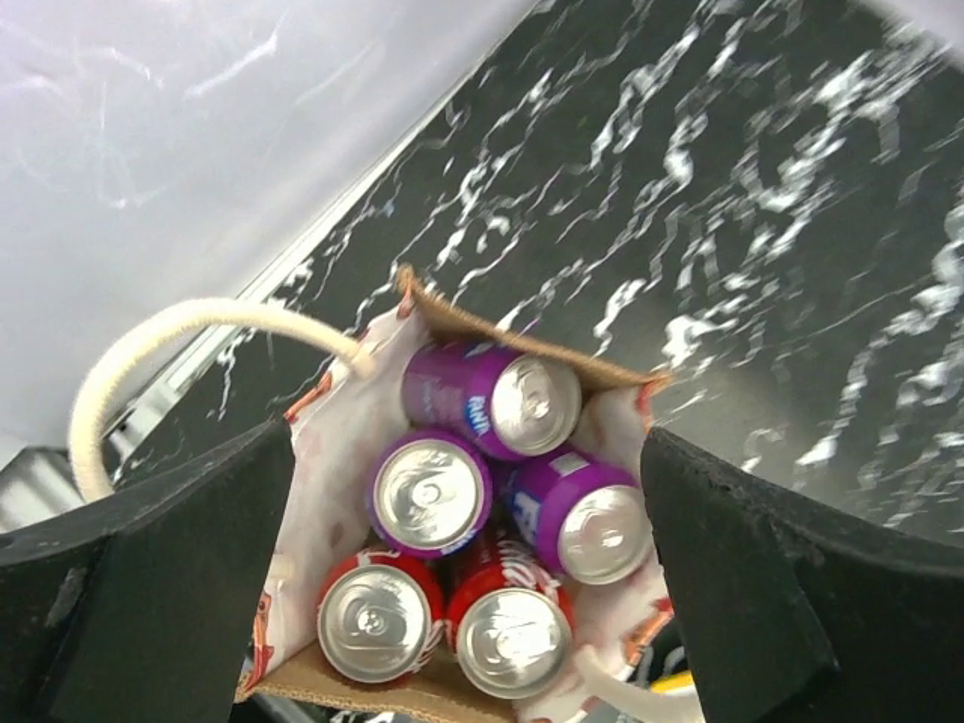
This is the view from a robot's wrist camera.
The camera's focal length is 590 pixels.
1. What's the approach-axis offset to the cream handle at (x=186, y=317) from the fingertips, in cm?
5.5
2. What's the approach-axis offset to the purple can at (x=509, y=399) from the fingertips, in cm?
9.8
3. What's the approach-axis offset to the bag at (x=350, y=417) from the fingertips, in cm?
11.3
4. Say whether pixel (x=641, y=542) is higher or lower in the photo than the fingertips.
Lower
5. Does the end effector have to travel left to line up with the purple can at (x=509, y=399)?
No
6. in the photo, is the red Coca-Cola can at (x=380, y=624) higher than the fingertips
No
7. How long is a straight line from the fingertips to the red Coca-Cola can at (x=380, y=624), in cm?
17.2
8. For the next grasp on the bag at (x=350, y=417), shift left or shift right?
left
